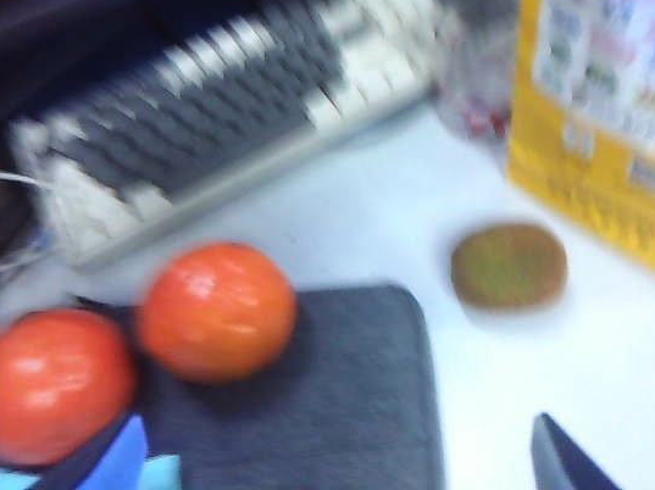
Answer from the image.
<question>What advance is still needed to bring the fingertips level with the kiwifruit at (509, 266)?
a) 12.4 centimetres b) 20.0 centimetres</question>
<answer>b)</answer>
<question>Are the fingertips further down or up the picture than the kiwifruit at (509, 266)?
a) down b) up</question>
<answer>a)</answer>
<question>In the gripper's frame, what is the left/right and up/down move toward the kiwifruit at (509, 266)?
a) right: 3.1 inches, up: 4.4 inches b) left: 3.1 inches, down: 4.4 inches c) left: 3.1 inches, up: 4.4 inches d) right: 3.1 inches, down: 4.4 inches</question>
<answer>d)</answer>
